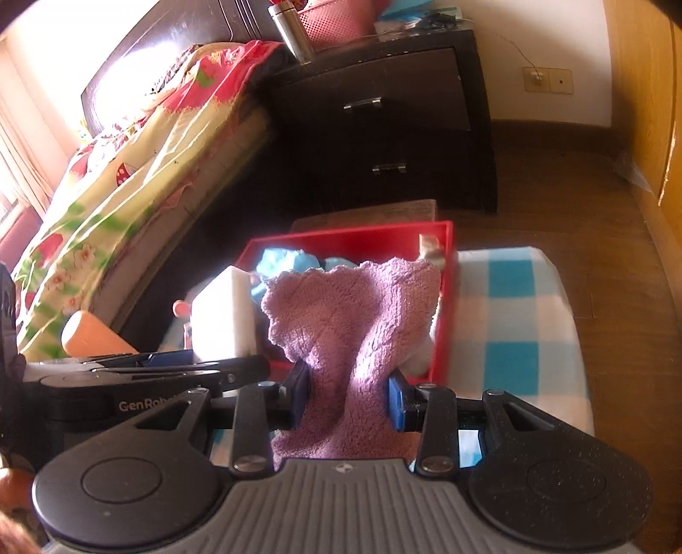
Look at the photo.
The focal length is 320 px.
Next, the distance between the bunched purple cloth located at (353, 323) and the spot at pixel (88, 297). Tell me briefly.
Somewhere around 49.1 cm.
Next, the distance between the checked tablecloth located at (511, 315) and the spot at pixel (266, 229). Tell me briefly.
Somewhere around 64.7 cm.
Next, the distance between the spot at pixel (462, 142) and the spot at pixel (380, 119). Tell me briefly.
Somewhere around 19.8 cm.
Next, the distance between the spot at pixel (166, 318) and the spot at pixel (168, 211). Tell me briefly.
Somewhere around 20.6 cm.
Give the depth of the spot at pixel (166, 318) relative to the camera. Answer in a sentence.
It's 54.5 cm away.
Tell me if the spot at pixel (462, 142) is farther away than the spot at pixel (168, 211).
Yes.
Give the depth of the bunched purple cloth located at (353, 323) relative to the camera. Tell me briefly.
Roughly 13.1 cm from the viewpoint.
